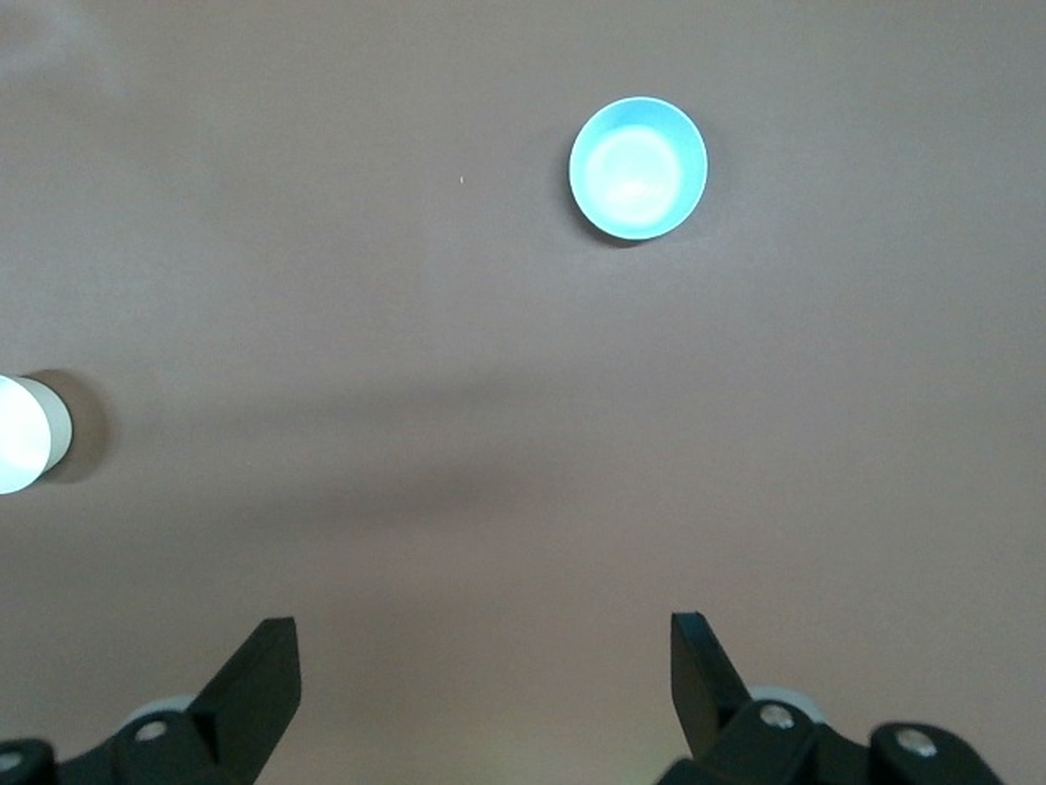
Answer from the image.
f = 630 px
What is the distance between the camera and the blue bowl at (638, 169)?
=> Roughly 586 millimeters.
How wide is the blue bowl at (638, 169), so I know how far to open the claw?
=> roughly 125 millimeters
